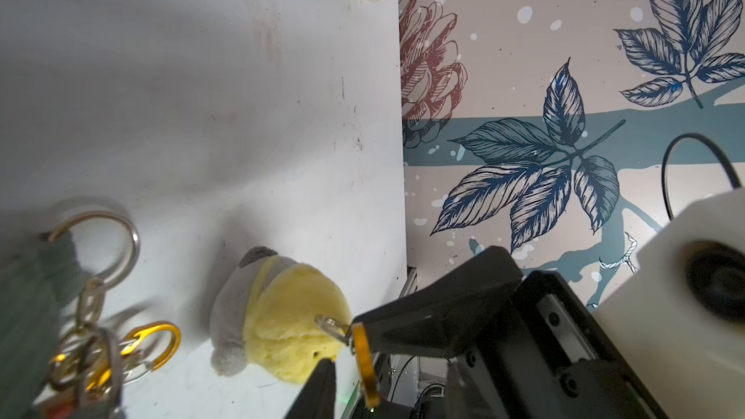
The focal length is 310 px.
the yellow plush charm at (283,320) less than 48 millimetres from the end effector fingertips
no
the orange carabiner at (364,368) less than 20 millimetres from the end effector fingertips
yes
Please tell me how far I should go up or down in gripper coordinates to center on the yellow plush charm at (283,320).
down by 22 millimetres
